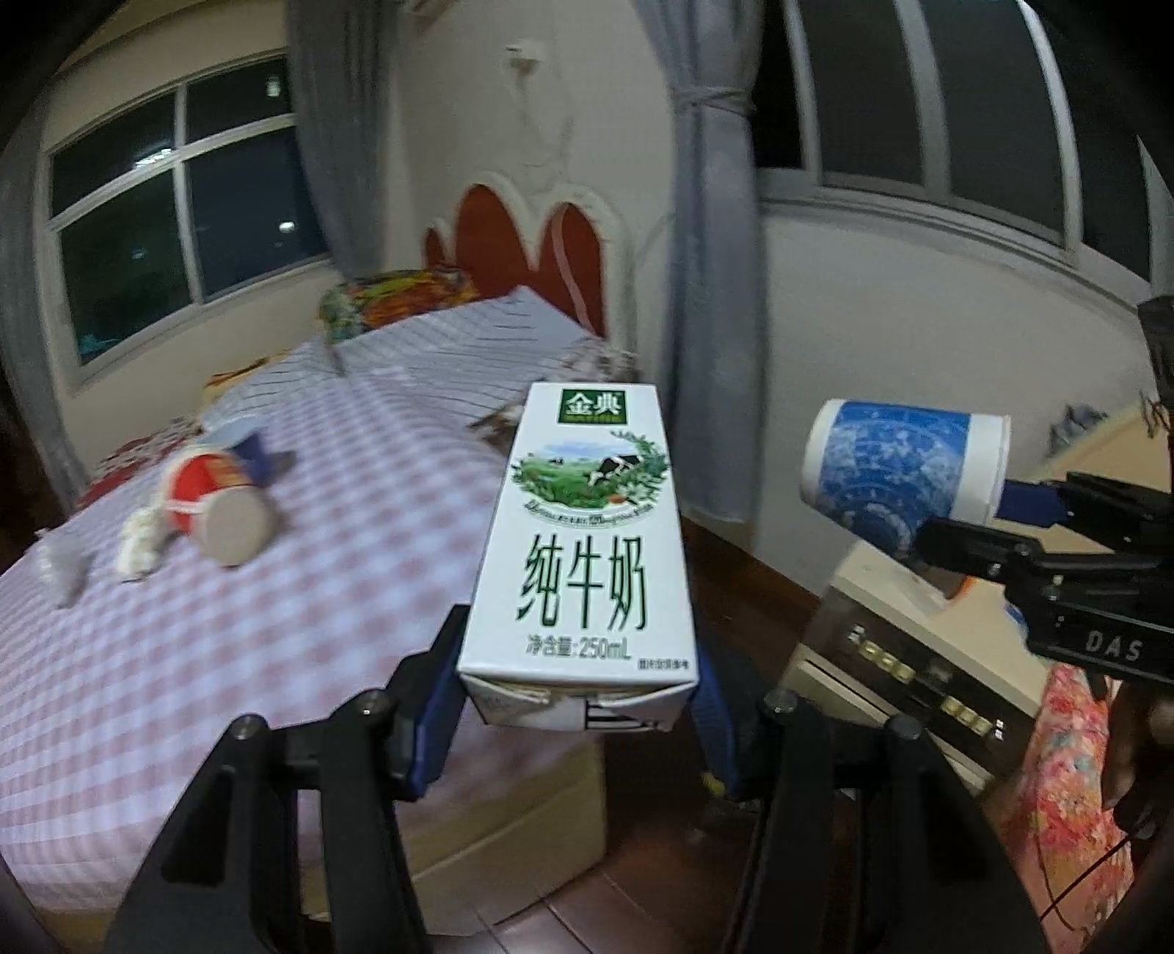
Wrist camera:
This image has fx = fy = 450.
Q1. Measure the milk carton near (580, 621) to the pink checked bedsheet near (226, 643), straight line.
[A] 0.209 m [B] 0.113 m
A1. A

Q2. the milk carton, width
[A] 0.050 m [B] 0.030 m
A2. A

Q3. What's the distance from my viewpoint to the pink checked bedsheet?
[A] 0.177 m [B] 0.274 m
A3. A

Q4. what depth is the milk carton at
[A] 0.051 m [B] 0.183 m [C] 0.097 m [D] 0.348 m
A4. C

